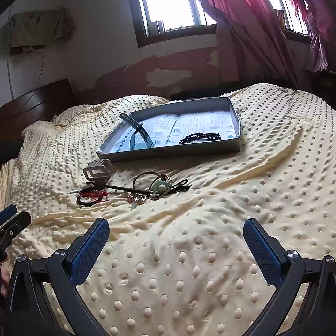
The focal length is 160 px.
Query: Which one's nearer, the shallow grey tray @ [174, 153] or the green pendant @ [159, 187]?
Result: The green pendant
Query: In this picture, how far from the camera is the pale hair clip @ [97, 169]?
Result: Around 30.5cm
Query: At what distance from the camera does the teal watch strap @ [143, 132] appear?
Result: Around 33.7cm
